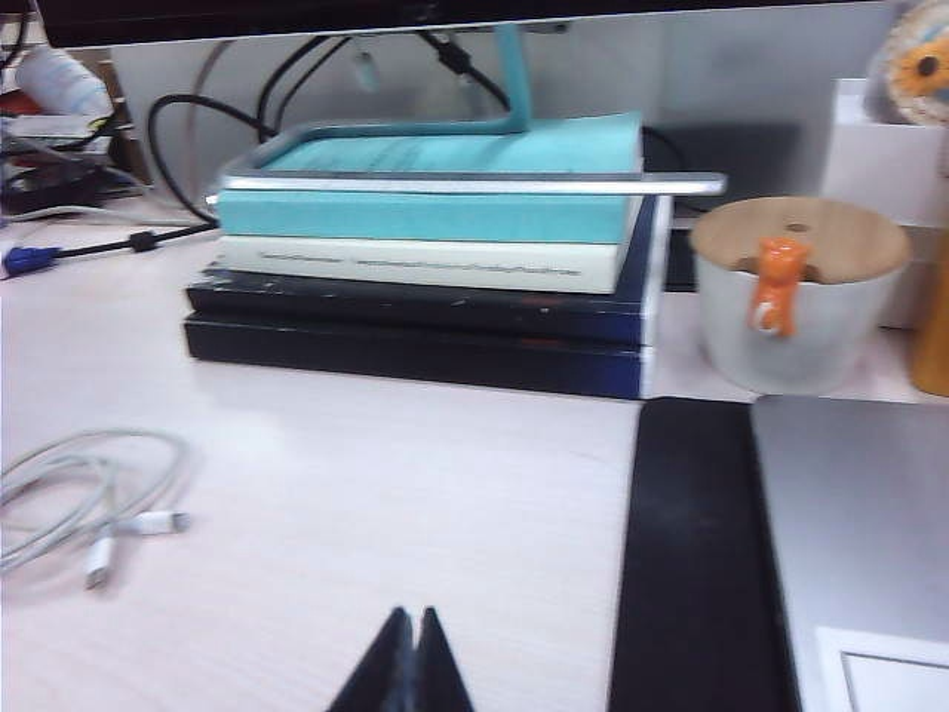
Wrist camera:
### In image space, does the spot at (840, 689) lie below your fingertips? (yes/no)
Yes.

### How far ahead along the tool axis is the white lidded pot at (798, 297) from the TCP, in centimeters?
22.6

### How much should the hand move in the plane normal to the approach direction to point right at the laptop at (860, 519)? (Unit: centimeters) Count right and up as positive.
[+15.3, -11.1]

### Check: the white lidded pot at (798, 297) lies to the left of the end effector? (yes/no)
No.

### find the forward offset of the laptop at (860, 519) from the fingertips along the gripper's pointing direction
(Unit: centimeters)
13.2

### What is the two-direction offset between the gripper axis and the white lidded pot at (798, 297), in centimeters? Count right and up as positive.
[+15.2, -6.2]

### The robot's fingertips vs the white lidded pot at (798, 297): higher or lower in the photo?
Lower.

